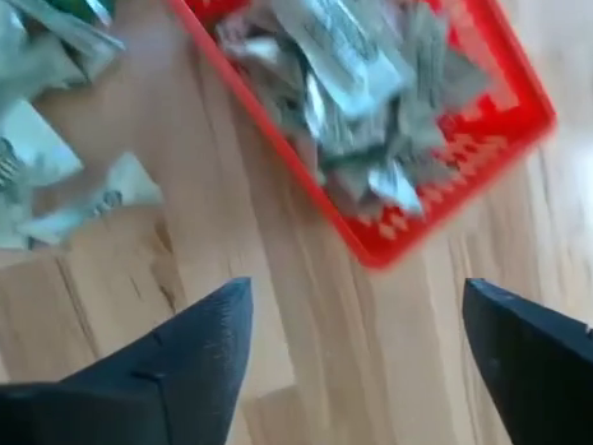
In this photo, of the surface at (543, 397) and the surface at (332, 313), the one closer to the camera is the surface at (543, 397).
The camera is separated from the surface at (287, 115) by 18.2 cm.
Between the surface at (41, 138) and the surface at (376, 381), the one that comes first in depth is the surface at (41, 138).
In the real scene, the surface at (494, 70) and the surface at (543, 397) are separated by 16.4 cm, point to point.
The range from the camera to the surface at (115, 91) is 20.6 cm.
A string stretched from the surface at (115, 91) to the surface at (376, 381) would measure 21.1 cm.
